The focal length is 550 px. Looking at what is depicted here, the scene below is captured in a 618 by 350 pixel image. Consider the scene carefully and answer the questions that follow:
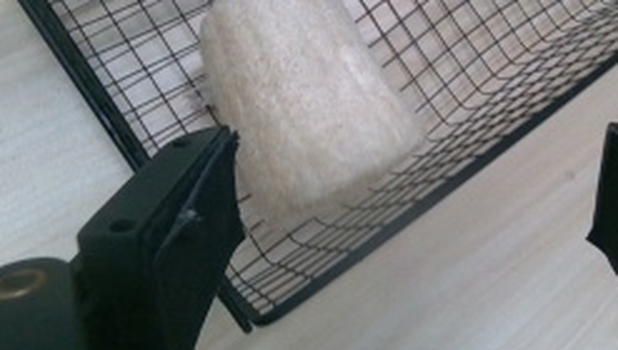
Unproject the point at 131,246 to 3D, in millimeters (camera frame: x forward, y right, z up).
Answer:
(69, -21, -8)

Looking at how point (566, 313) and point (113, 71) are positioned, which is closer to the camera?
point (113, 71)

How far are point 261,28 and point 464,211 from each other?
13.7 cm

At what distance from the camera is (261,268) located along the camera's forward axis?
0.760 ft

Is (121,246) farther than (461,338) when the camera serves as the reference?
No

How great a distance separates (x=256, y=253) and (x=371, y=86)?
90mm

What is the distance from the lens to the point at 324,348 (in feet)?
0.773

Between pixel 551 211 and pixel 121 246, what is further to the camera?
pixel 551 211

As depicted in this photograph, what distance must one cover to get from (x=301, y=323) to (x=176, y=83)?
112 mm

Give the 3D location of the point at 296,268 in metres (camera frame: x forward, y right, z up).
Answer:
(0.231, -0.004, -0.038)

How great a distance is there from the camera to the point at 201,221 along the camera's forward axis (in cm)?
8.6

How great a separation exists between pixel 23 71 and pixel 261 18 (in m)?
0.099

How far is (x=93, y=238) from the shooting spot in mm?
69

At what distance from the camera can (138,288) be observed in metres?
0.071

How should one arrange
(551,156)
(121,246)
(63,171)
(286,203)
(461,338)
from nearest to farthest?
(121,246)
(286,203)
(63,171)
(461,338)
(551,156)

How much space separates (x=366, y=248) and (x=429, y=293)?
107mm

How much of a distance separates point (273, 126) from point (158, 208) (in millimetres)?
103

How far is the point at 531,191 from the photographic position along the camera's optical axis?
0.880 feet

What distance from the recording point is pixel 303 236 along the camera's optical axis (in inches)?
9.32

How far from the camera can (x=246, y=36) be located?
18.0cm

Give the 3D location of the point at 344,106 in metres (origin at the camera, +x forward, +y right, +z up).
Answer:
(0.176, 0.012, 0.023)

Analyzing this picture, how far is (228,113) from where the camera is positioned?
0.616 feet

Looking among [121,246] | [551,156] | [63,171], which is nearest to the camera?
[121,246]
